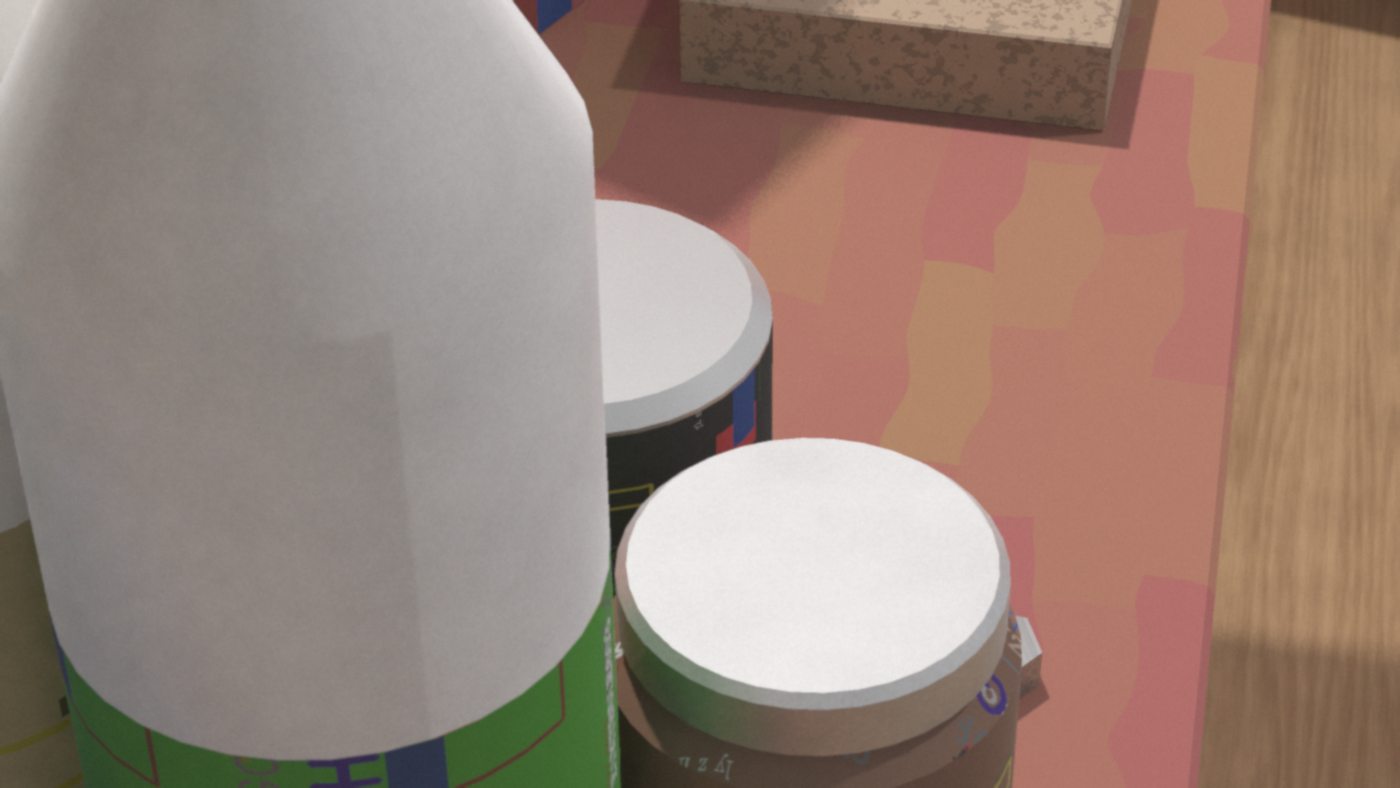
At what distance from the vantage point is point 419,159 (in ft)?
1.30

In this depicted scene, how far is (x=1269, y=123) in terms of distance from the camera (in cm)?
226.2

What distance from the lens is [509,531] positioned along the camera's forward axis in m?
0.43

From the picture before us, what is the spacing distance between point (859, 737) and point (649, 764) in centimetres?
4.0

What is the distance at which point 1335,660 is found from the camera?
1.83m

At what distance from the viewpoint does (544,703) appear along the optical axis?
0.46 metres

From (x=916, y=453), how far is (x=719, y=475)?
0.20 meters

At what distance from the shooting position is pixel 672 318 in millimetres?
596

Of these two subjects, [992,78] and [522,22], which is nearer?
[522,22]

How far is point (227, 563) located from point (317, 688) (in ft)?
0.09

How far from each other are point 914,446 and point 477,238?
0.34 metres

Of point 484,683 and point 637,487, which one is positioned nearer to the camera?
point 484,683

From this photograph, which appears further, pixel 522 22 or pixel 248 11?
pixel 522 22

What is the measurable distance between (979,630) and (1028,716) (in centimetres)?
15.8

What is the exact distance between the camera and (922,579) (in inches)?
20.50

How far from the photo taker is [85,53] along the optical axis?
1.296 ft

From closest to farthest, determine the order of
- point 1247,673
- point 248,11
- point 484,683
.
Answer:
point 248,11 → point 484,683 → point 1247,673

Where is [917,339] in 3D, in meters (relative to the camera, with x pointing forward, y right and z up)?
(0.766, 0.055, 0.014)

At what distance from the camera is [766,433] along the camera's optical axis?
0.61m

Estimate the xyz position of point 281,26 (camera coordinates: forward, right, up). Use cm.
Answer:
(38.7, -5.3, 4.7)

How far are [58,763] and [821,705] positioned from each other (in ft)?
0.43

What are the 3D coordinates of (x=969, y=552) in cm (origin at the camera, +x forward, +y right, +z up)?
(52.6, 4.7, -2.7)

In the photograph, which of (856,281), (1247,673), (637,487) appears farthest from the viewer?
(1247,673)
